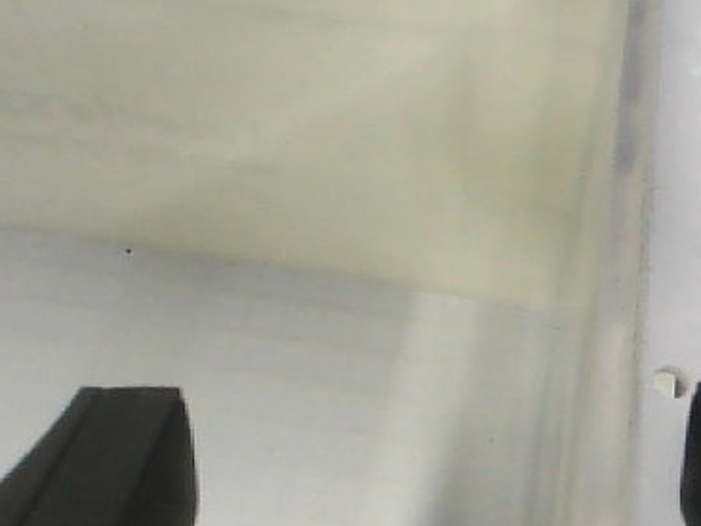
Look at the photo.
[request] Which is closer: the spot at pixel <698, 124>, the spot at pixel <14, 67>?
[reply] the spot at pixel <698, 124>
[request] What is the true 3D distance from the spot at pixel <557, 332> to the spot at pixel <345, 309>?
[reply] 9.2 cm
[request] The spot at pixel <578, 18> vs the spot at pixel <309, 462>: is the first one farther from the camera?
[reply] nope
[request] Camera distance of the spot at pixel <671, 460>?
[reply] 17.3 cm
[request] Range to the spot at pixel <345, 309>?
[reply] 41.6 cm
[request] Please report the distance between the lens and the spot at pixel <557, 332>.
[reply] 39.3 cm
